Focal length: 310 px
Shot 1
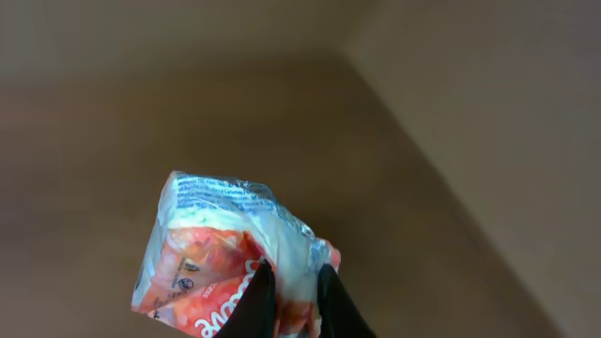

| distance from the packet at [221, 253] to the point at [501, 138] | 16.1 inches |
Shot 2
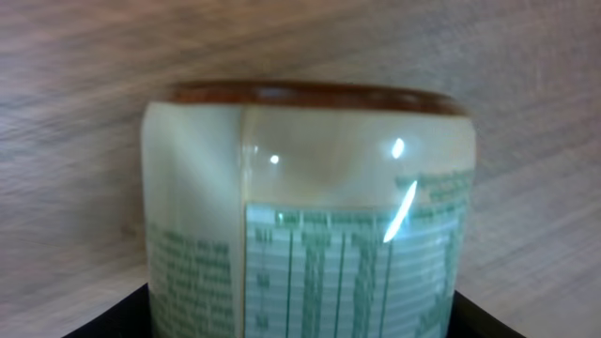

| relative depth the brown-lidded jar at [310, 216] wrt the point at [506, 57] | -2.5 inches |
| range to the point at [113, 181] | 3.7 inches |
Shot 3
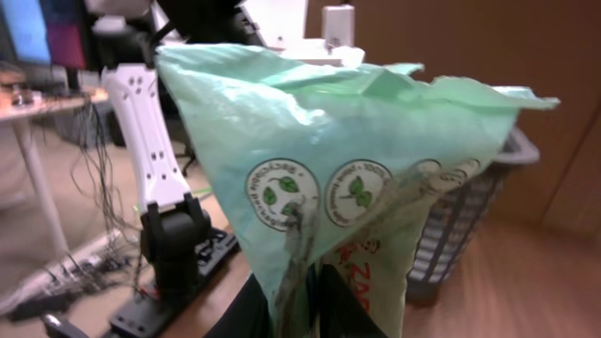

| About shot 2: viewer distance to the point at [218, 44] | 3.7 inches |
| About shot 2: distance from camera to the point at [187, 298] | 2.4 inches |
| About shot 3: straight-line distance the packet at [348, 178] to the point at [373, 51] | 29.6 inches |
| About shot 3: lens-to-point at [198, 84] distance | 2.8 inches |
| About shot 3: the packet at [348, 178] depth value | 2.6 inches |
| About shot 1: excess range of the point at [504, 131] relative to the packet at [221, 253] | 11.4 inches |
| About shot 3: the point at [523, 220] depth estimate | 30.4 inches |
